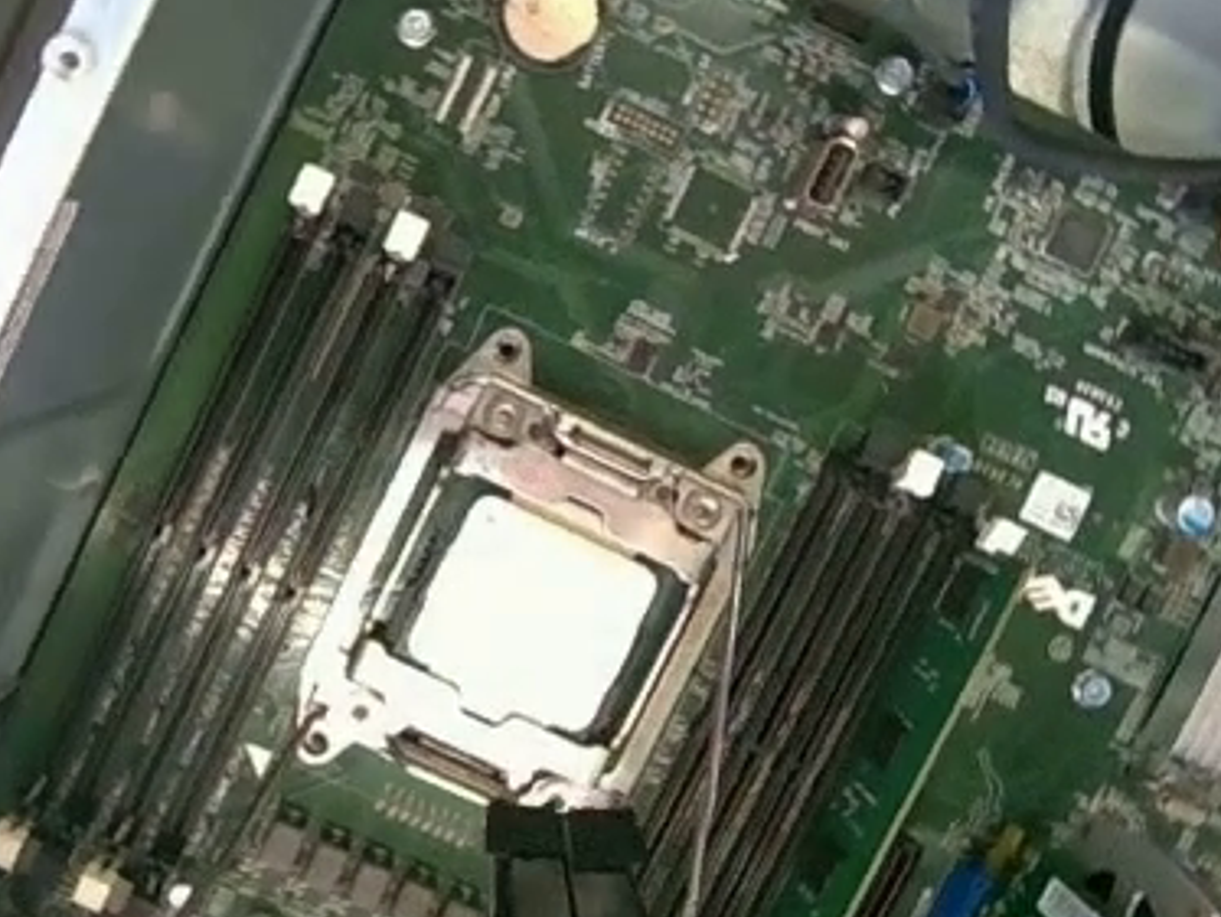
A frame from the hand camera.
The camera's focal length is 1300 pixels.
how wide would u say the cpu socket is
(Unit: centimeters) Reply in plain English. -> The cpu socket is approximately 7.8 cm in width.
What's the depth of the cpu socket in this frame? (Unit: centimeters) Reply in plain English. -> From the lens, the cpu socket is about 27.3 cm away.
